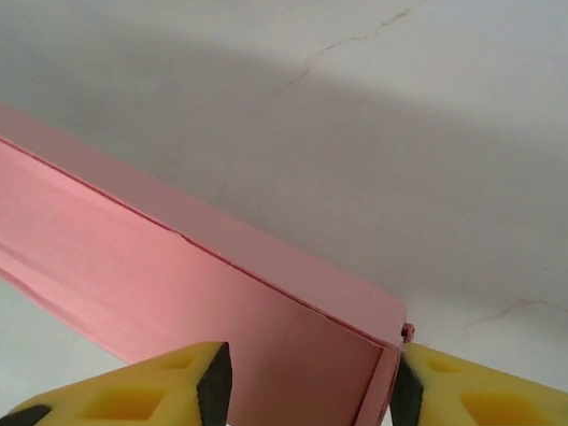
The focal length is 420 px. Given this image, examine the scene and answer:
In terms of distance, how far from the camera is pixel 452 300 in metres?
0.197

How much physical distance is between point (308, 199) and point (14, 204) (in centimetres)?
13.2

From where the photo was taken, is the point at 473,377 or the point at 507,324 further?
the point at 507,324

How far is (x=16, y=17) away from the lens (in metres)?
0.299

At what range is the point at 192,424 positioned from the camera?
7.1 centimetres

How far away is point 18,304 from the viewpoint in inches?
9.88

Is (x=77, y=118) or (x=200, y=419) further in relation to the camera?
(x=77, y=118)

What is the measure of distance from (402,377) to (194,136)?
19.6cm

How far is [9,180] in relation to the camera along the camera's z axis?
13.3 cm

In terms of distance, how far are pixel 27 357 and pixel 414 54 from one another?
0.898 feet

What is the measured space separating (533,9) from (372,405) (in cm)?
22.4

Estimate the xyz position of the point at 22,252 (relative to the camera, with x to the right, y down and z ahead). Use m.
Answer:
(-0.079, 0.012, 0.131)

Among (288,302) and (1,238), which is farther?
(1,238)

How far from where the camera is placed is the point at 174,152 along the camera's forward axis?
0.814ft

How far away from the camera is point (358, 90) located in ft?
0.755

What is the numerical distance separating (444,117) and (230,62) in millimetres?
127

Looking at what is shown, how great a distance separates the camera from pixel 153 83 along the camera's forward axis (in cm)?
26.2

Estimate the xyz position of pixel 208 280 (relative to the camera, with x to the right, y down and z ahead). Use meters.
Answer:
(-0.021, 0.018, 0.117)

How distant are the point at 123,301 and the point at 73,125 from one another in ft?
0.615

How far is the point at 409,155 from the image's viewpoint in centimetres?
21.7

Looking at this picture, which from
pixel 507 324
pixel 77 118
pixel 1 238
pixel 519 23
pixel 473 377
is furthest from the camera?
pixel 77 118

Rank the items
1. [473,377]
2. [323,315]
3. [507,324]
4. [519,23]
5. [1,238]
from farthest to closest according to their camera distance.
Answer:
[519,23]
[507,324]
[1,238]
[323,315]
[473,377]

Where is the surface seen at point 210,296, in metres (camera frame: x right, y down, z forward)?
(-0.020, 0.023, 0.117)
